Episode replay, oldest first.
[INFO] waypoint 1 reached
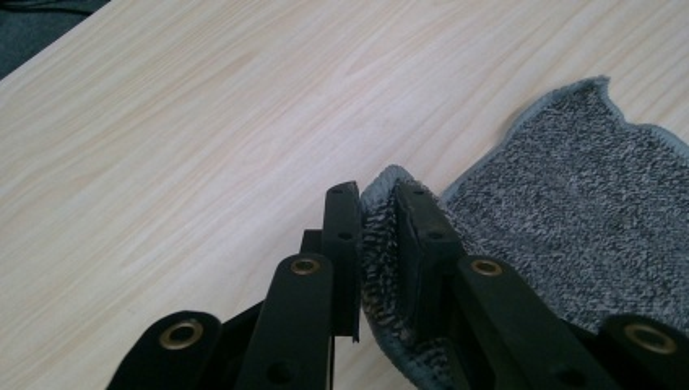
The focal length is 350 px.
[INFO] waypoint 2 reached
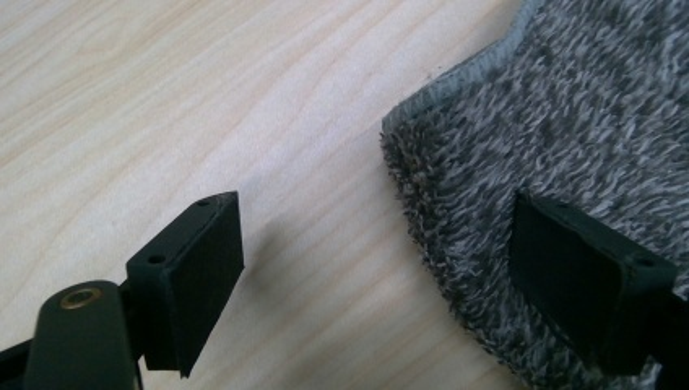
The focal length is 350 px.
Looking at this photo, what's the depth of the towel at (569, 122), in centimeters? 10 cm
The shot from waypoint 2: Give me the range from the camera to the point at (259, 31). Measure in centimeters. 13 cm
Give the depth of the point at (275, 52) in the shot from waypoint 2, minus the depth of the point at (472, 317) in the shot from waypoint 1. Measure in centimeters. 6 cm
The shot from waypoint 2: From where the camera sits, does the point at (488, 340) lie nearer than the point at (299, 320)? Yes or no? Yes
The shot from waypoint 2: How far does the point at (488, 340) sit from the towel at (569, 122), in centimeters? 6 cm
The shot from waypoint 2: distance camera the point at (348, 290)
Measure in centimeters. 11 cm
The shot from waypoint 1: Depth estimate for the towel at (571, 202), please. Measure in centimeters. 19 cm
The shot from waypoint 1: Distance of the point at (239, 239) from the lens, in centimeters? 20 cm
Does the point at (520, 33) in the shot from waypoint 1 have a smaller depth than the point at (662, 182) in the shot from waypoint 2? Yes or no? No
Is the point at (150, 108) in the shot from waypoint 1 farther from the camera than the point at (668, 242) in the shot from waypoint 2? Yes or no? Yes
